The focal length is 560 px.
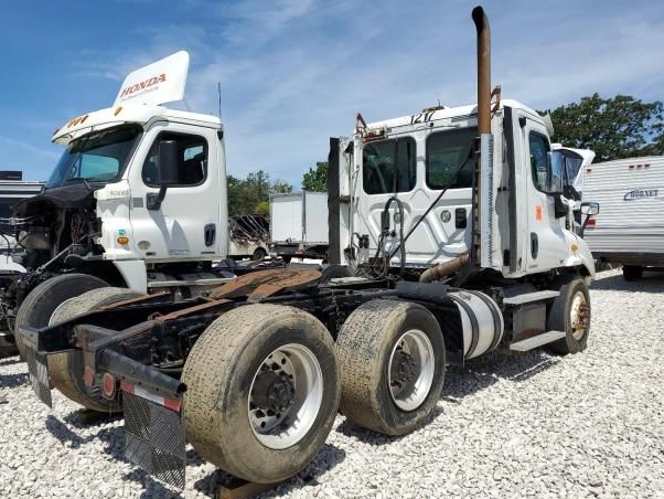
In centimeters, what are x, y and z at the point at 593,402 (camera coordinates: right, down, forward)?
(240, 140, 511)

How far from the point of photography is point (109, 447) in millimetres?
4139

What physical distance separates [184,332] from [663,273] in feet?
60.6

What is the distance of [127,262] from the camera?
6216mm

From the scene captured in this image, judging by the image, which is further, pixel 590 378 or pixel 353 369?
pixel 590 378

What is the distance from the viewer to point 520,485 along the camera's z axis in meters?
3.51

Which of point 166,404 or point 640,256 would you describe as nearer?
point 166,404

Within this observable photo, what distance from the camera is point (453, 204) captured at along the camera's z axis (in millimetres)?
6199

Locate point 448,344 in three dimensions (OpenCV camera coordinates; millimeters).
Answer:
(1073, 880, 5134)

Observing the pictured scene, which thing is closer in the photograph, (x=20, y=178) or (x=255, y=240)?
(x=20, y=178)

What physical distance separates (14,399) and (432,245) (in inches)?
181

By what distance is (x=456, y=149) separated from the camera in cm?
615

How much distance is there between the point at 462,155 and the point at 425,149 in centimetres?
46

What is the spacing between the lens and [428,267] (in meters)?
6.42

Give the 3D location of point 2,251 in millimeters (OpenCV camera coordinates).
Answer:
(-6099, 30, 10241)

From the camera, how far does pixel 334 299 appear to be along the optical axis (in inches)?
181

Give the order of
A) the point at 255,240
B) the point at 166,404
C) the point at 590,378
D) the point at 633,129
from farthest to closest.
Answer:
the point at 633,129
the point at 255,240
the point at 590,378
the point at 166,404

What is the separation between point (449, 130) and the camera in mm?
6167

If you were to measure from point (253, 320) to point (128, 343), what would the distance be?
2.50ft

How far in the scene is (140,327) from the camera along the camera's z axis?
3.35 metres

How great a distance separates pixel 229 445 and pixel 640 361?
18.5ft

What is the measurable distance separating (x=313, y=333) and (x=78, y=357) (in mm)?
1852

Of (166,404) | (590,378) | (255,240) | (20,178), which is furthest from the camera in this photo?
(255,240)
